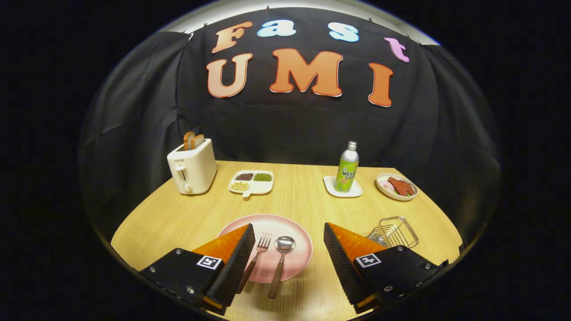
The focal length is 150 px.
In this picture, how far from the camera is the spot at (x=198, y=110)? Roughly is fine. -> About 67 centimeters
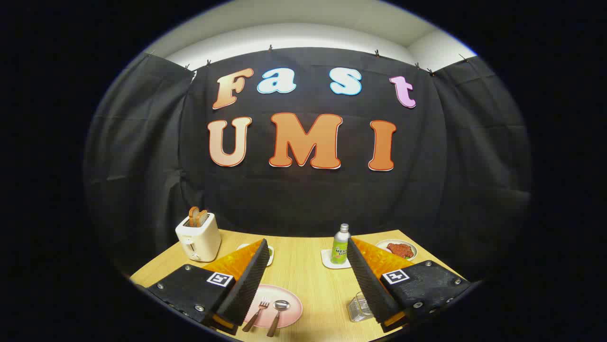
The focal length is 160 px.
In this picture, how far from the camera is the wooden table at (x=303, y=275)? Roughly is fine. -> About 41 centimeters
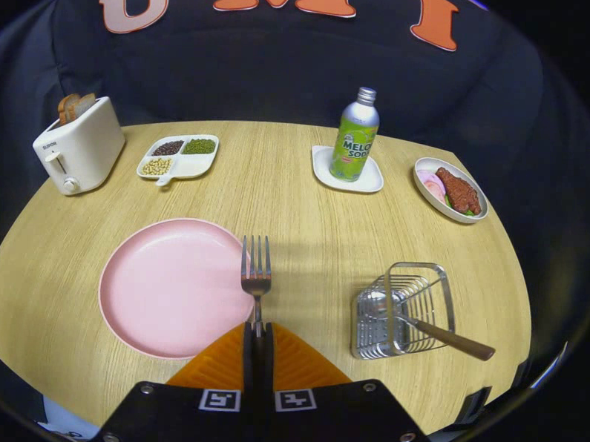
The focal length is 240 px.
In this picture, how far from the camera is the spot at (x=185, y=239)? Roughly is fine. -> About 30 centimeters
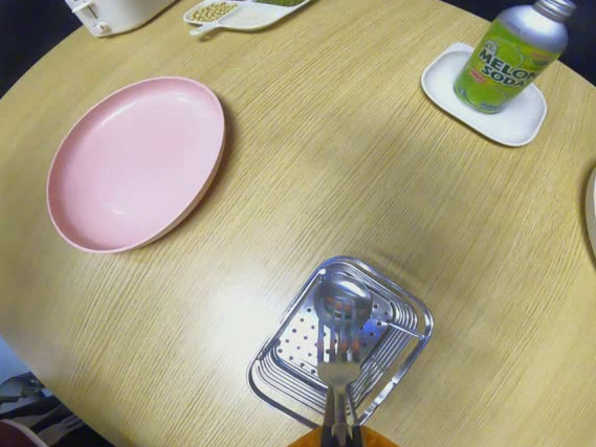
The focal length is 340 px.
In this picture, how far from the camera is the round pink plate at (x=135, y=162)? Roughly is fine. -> About 30 centimeters
